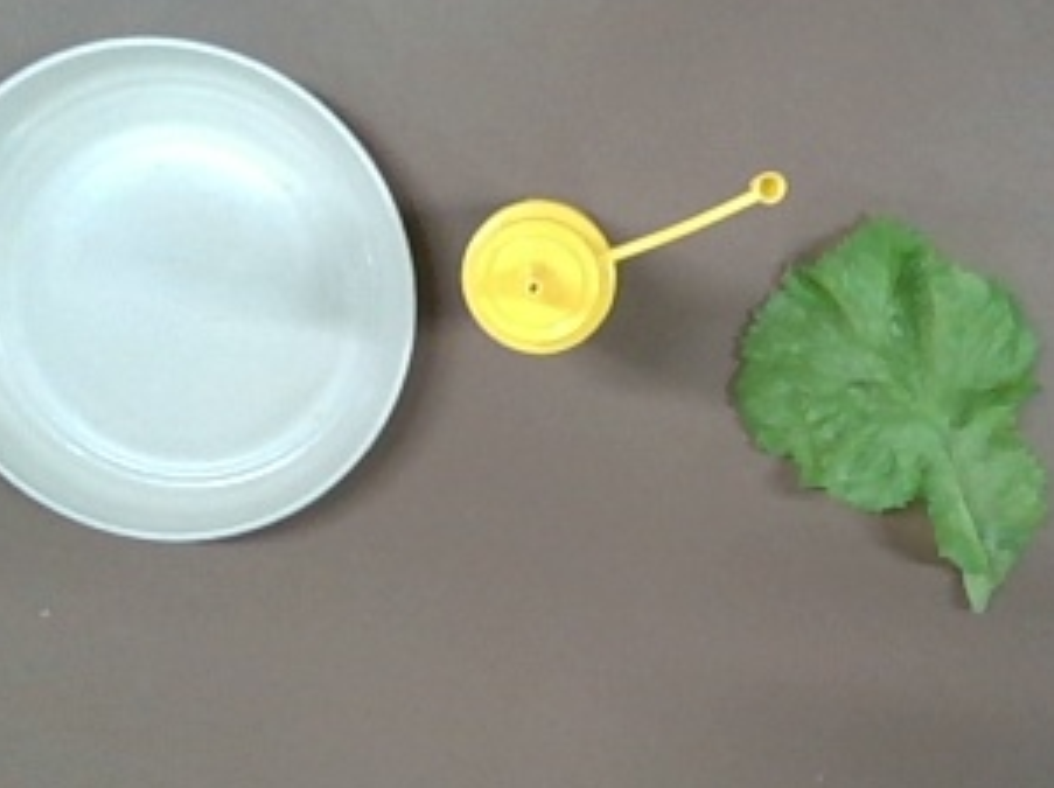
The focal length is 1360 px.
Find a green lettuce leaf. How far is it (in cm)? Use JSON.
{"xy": [884, 379], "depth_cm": 56.3}
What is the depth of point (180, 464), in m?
0.561
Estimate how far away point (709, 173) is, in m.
0.559
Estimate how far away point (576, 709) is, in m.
0.597
